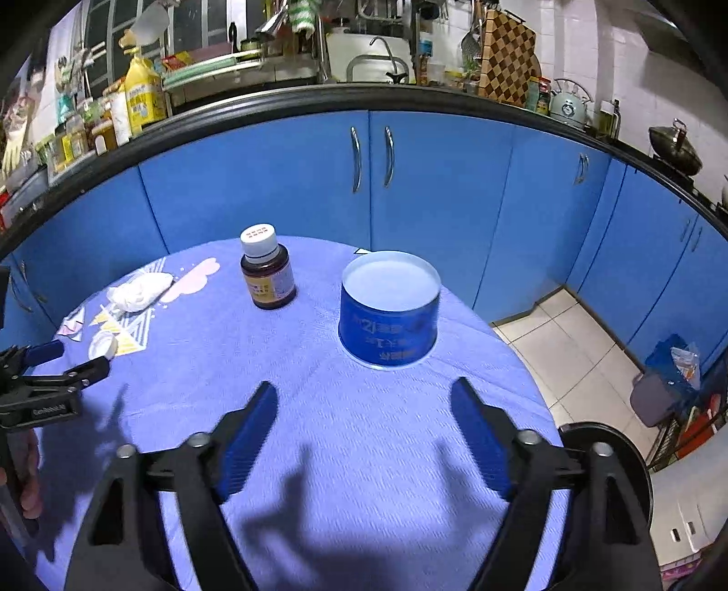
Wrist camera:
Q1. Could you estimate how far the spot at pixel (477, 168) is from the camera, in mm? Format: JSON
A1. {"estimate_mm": 513}

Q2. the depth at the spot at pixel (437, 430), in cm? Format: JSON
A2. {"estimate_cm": 16.3}

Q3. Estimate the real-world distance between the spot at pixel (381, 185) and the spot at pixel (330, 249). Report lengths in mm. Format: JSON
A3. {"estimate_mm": 225}

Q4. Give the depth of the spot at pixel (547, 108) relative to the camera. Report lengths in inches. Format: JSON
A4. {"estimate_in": 34.2}

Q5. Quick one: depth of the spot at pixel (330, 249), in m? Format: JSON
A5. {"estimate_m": 0.318}

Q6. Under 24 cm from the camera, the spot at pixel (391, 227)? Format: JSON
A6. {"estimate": false}

